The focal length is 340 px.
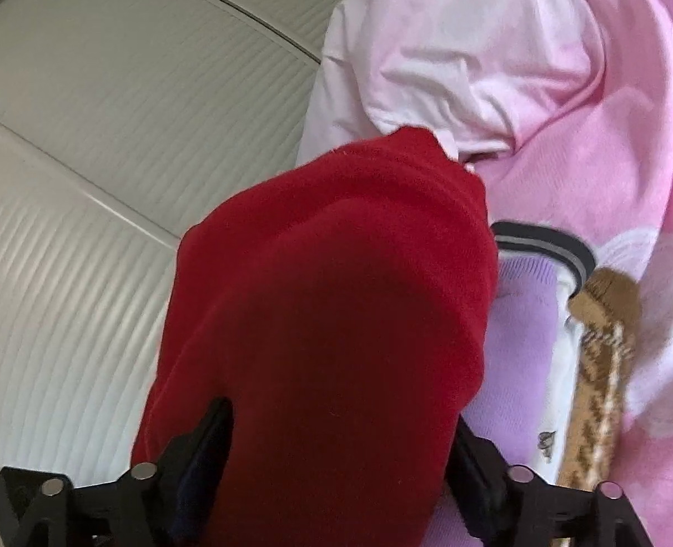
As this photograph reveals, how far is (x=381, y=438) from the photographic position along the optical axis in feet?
0.234

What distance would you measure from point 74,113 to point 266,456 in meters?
1.115

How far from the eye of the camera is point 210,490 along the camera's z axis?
0.239 ft

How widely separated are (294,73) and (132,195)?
0.729 metres

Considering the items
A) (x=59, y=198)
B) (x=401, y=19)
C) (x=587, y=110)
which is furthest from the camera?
(x=59, y=198)

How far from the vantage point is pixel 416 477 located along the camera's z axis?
0.069 metres

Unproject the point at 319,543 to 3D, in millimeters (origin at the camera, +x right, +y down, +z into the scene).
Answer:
(-4, 60, 59)

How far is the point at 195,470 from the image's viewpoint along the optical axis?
0.069 m

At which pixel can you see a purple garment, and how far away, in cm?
(515,350), 10.0 cm

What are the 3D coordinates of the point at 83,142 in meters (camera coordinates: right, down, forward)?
(-0.710, -0.397, 0.726)

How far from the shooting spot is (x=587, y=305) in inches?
5.96

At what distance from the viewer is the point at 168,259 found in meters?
0.863

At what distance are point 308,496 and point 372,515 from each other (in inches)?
0.61

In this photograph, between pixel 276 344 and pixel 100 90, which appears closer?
pixel 276 344

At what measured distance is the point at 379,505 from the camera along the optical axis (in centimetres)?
6.5

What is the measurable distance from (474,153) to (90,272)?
0.904 metres

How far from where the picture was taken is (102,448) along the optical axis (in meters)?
0.708

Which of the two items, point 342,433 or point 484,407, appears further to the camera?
point 484,407
